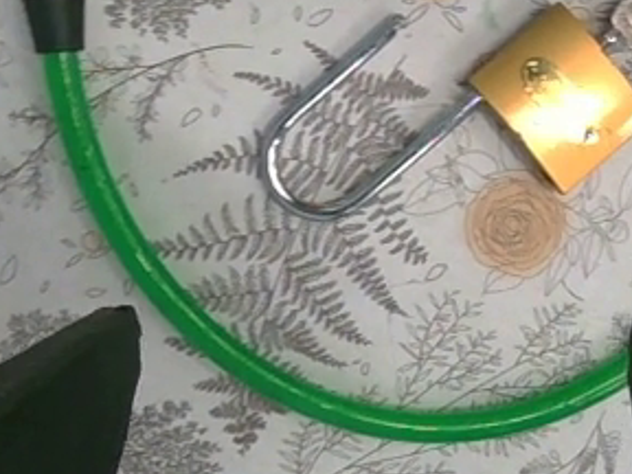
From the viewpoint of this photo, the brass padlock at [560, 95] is 33.8 cm away.
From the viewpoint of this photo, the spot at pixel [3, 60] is 34.5 cm away.
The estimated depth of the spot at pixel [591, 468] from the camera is 37.8 cm.
